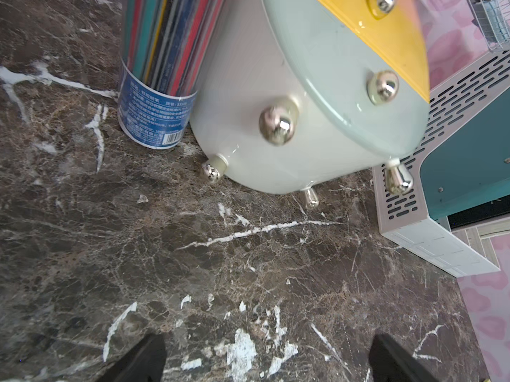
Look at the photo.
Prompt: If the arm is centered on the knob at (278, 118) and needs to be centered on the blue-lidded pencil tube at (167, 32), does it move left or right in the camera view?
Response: left

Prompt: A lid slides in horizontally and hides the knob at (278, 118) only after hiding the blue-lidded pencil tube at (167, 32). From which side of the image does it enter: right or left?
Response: left

